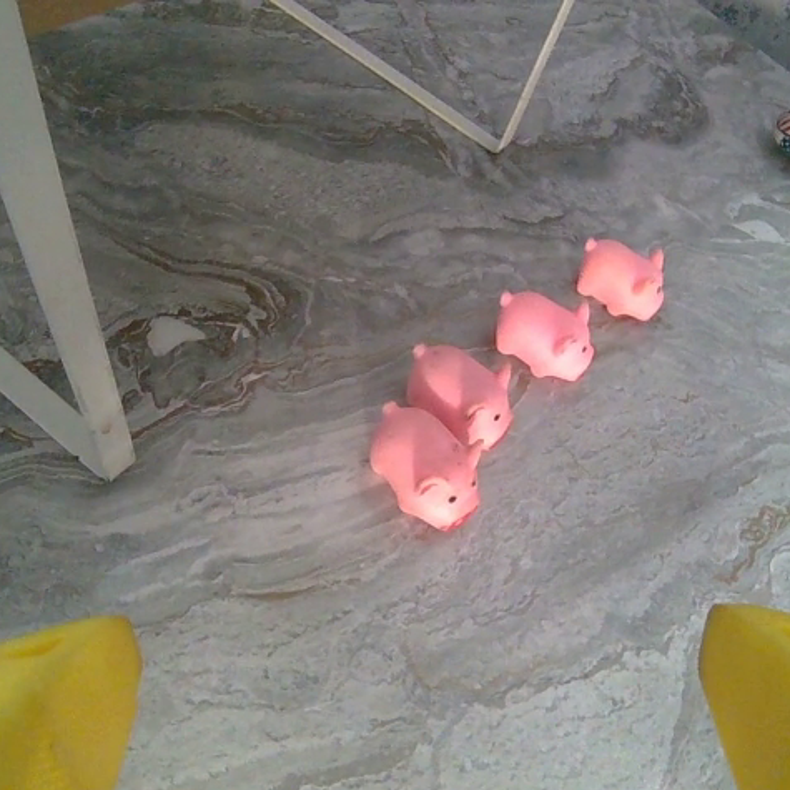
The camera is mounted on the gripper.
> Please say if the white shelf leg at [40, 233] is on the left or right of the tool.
left
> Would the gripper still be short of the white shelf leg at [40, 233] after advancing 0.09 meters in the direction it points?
no
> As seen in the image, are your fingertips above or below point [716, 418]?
below
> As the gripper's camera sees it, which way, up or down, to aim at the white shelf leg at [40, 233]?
up
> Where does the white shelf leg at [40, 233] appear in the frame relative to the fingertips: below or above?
above
